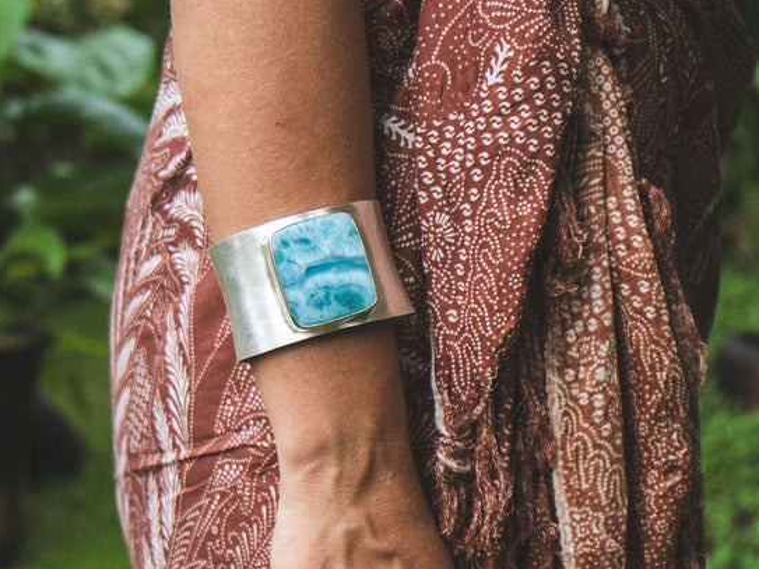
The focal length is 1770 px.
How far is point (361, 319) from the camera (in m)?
0.677
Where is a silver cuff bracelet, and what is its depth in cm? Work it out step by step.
Location: (308, 277)
Endpoints: (224, 298), (392, 255)
Size in pixels = √((392 − 224)² + (298 − 255)²) = 173 px
True size ≈ 6.6 cm
Depth = focal length × true size / size in pixels = 1770 × 6.6 / 173 = 67.5 cm
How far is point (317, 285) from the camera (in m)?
0.667
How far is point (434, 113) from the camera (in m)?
0.710
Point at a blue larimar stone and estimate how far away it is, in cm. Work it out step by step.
Location: (322, 269)
Endpoints: (306, 220), (338, 318)
Size in pixels = √((338 − 306)² + (318 − 220)²) = 103 px
True size ≈ 3.9 cm
Depth = focal length × true size / size in pixels = 1770 × 3.9 / 103 = 67.0 cm
